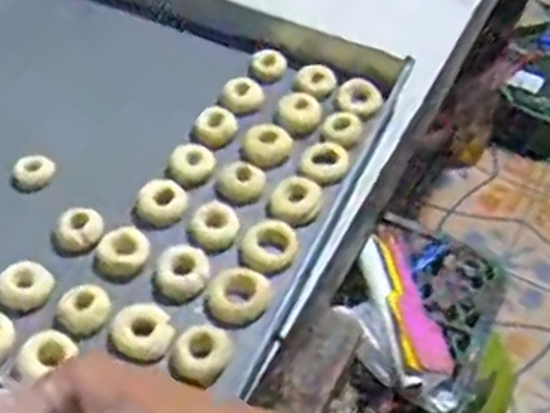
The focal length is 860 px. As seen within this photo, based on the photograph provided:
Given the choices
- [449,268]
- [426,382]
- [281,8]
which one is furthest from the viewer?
[281,8]

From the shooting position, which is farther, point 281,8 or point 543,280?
point 543,280

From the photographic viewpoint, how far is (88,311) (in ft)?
2.143

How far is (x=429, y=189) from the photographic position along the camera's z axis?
1821mm

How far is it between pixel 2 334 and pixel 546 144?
1591 mm

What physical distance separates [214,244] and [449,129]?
1.247 meters

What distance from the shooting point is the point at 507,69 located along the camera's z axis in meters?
1.904

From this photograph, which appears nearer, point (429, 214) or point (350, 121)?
point (350, 121)

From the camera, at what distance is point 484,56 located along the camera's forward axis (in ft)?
6.189

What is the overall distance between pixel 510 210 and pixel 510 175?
8.2 centimetres

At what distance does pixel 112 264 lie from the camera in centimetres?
68.5

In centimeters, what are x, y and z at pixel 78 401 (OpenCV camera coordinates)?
(-8.8, 8.7, 39.0)

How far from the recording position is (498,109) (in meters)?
1.920

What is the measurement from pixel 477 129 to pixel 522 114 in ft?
0.452

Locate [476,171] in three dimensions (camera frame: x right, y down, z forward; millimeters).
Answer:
(453, -79, 1914)

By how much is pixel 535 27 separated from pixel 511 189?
0.374 metres

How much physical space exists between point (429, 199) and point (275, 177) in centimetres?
113.5

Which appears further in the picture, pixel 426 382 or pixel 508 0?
pixel 508 0

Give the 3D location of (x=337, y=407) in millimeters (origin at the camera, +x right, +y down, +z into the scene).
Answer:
(60, 193, 824)

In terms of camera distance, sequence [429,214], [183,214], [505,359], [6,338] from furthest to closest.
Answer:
1. [429,214]
2. [505,359]
3. [183,214]
4. [6,338]

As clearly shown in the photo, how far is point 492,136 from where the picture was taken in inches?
75.59

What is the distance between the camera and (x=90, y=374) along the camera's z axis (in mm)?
393

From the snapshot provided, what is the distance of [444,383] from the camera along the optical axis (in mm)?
814
